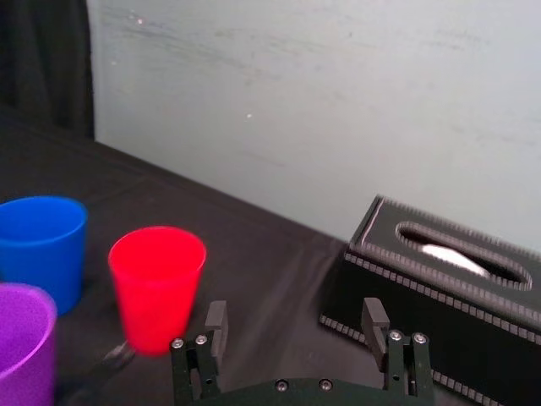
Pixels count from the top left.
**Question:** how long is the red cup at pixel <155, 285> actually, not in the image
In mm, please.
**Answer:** I'd put the red cup at pixel <155, 285> at 95 mm.

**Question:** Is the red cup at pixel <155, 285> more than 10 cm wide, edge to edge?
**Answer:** No.

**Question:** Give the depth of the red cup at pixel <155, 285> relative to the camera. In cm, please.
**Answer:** The camera is 20.6 cm from the red cup at pixel <155, 285>.

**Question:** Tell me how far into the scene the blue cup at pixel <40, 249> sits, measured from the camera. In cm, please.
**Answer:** That's 22.0 cm.

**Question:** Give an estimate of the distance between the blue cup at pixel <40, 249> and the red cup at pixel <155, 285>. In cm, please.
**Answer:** roughly 8.6 cm

